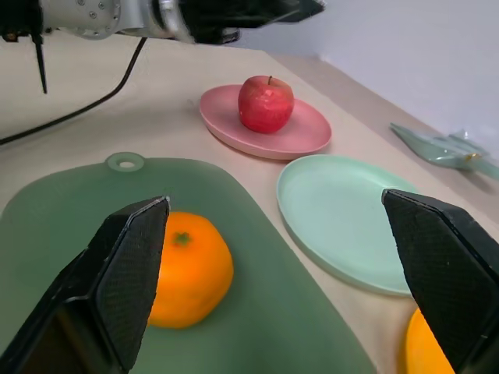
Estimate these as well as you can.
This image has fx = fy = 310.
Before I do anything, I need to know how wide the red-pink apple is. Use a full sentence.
The true width of the red-pink apple is 7.7 centimeters.
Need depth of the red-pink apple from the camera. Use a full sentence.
The red-pink apple sits 40.4 centimeters from the camera.
